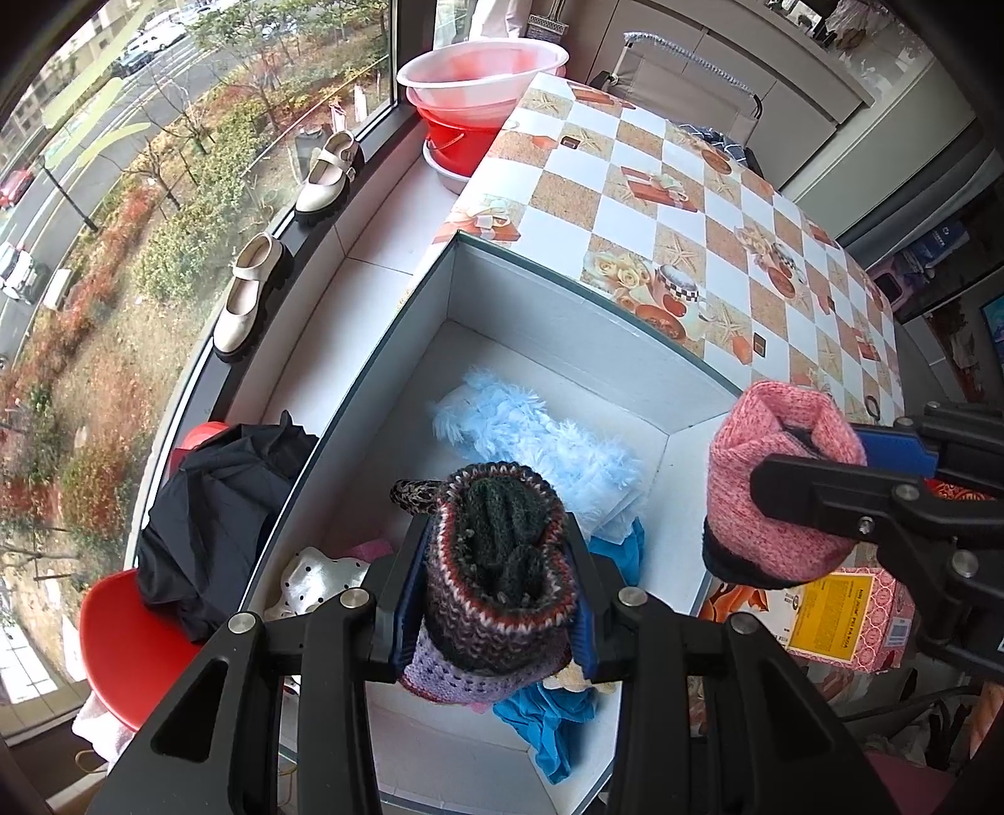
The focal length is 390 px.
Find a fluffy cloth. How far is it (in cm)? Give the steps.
Pixel: (496, 420)
Edge pixels: (455, 389), (637, 514)
Size in pixels = √((637 − 455)² + (514 − 389)²) = 221 px
True size ≈ 12.9 cm
Distance = focal length × true size ÷ size in pixels = 390 × 12.9 ÷ 221 = 22.8 cm
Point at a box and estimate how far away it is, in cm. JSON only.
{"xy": [604, 372], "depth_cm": 25.2}
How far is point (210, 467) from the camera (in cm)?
38.4
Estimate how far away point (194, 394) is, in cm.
56.3
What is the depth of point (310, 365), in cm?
79.6
